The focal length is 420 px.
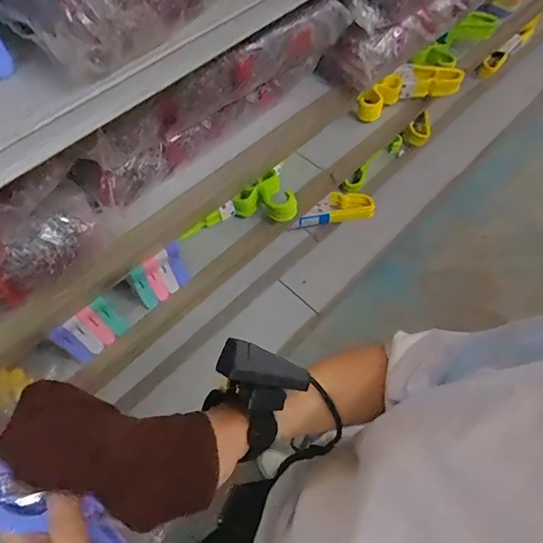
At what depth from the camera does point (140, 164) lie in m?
0.560

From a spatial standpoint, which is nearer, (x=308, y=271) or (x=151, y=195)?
(x=151, y=195)

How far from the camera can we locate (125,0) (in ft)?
1.129

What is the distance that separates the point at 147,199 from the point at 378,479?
471 mm

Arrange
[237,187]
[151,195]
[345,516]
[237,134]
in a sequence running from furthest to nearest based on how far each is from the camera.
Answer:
[237,187] > [237,134] > [151,195] > [345,516]

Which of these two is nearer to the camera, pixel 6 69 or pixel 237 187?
pixel 6 69

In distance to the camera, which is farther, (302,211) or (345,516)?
(302,211)

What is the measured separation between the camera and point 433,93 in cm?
111.8

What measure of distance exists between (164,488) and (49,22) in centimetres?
35.7

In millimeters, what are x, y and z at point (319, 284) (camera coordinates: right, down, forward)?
(234, 64, 2095)

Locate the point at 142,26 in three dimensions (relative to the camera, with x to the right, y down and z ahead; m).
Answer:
(-0.112, -0.212, 0.367)

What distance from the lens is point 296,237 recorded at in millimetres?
1160

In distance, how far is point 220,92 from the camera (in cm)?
55.9

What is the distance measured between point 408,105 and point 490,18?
411 millimetres

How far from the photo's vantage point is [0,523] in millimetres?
243

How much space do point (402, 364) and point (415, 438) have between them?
9.0 centimetres

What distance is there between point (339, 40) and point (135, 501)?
69.3cm

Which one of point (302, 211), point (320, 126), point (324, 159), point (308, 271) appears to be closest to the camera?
point (320, 126)

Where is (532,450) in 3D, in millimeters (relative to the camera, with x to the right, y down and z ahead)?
(135, 93, 222)

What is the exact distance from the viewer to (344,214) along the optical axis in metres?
1.165

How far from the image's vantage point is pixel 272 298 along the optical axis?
1474 mm

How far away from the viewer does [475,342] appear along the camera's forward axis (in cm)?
32.2

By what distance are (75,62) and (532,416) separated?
396mm
